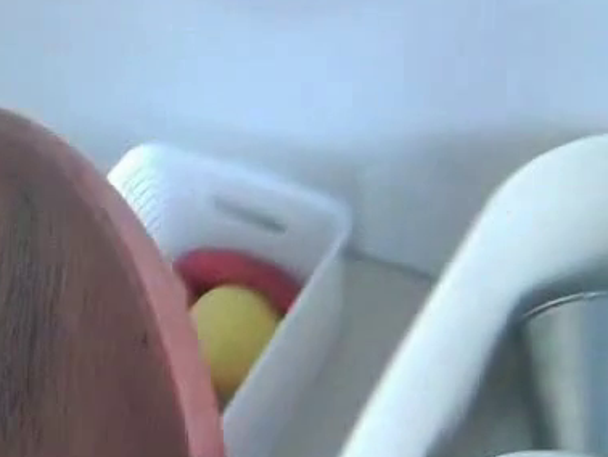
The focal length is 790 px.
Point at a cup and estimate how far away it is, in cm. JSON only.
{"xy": [595, 343], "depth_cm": 34.2}
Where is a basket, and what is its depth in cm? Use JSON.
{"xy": [195, 201], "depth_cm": 47.3}
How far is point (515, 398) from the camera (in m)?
0.402
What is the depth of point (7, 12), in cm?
48.1
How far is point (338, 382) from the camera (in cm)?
44.6
